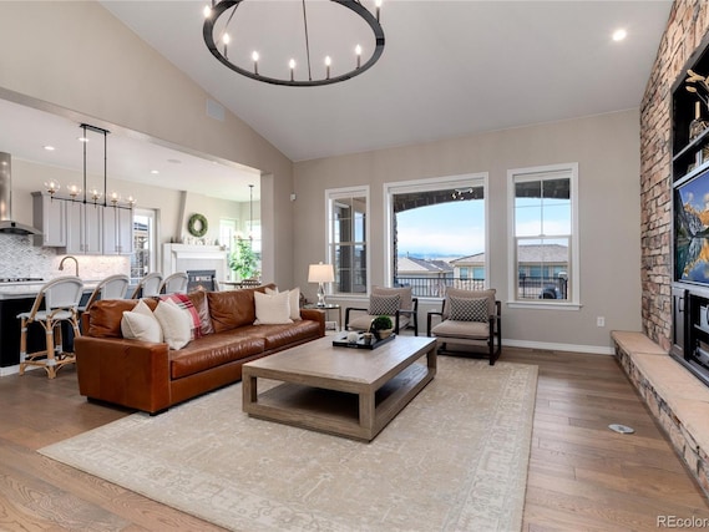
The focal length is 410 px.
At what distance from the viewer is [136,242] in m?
8.80

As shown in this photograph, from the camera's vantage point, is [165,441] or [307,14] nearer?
[165,441]

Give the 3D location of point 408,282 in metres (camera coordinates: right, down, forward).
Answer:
(0.86, 0.26, 6.63)

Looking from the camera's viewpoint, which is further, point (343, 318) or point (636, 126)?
point (343, 318)

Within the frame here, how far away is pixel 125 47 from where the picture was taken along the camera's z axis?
4353 mm

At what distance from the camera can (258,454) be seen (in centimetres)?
248

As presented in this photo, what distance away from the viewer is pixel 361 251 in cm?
685

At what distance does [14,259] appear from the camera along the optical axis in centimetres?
669

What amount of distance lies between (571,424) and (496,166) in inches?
149

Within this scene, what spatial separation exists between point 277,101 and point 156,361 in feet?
12.9

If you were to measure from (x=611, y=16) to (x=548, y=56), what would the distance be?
0.63m

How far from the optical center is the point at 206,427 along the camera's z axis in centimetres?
286

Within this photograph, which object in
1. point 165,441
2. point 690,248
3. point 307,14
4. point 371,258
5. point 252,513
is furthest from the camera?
point 371,258

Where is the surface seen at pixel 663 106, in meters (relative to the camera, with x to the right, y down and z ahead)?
(2.98, -1.54, 4.04)

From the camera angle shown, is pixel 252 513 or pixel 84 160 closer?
pixel 252 513

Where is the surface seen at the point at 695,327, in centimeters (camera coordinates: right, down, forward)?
(265, 47, 326)

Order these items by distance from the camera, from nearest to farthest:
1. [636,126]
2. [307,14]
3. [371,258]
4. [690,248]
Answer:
[690,248], [307,14], [636,126], [371,258]

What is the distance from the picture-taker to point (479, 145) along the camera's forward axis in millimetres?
5903

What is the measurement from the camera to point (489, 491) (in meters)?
2.11

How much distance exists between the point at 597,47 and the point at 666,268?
7.54 ft

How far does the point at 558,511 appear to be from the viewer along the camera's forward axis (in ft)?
6.51

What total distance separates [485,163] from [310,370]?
430cm

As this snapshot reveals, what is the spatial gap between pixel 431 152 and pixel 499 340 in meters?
2.93
